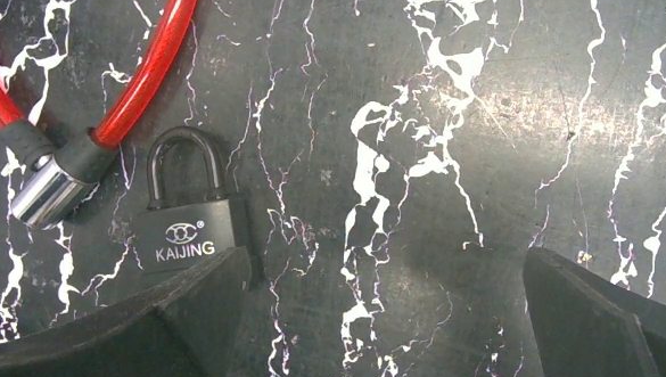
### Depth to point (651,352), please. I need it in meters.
0.071 m

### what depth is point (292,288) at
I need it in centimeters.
26.4 cm

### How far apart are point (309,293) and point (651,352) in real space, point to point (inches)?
8.0 in

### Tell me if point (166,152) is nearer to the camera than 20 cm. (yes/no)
no

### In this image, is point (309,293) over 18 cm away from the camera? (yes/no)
yes

